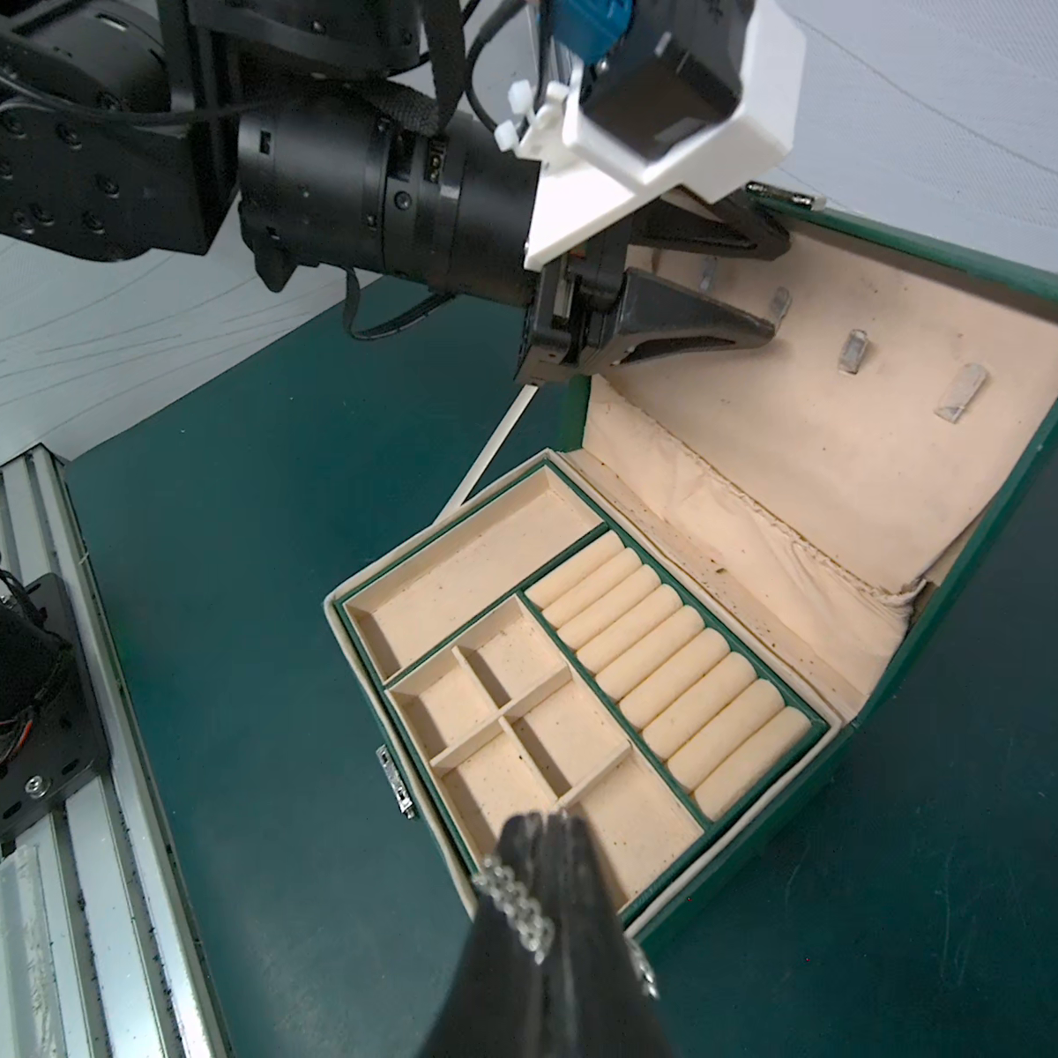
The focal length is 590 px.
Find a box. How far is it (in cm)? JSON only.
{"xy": [629, 648], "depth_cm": 31.5}
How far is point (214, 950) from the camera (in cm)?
30.7
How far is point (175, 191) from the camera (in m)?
0.198
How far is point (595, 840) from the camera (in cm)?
26.5
